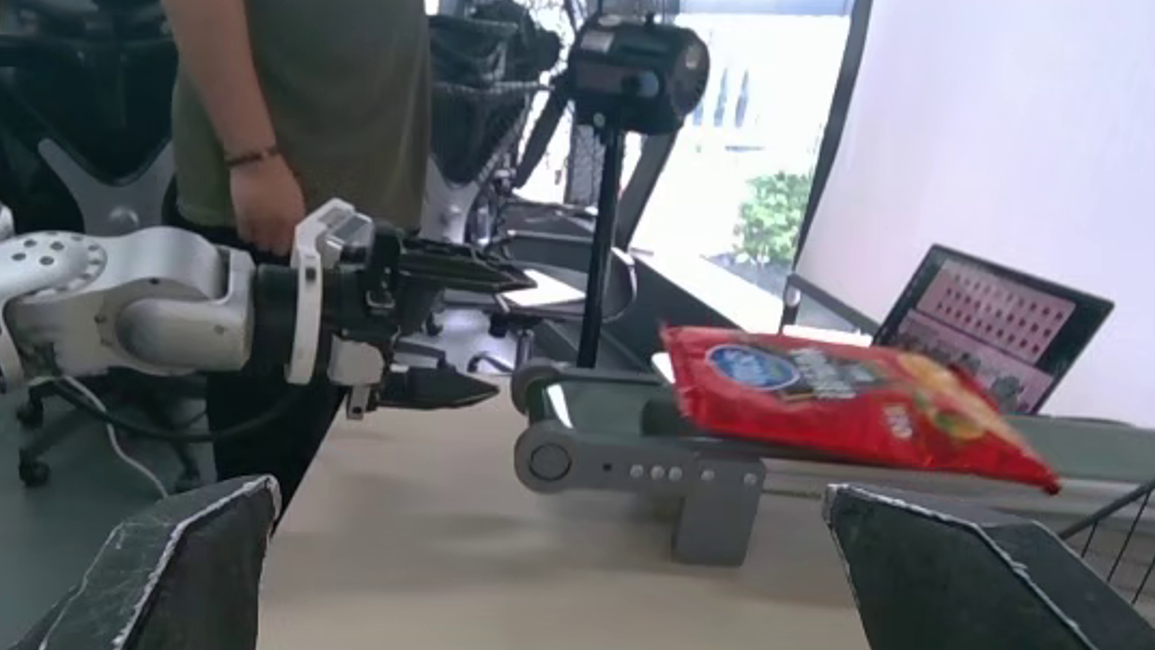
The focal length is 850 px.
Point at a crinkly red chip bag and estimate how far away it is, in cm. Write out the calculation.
Position in the image: (874, 405)
Edges: (676, 375), (1010, 426)
Size in the image = sqrt((1010 - 676)**2 + (426 - 375)**2) = 338 px
Physical size ~ 17.7 cm
Depth = focal length * physical size / size in the image = 850 * 17.7 / 338 = 44.5 cm
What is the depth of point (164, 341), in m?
0.38
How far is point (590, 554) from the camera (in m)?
0.45
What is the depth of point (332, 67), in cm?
94.8
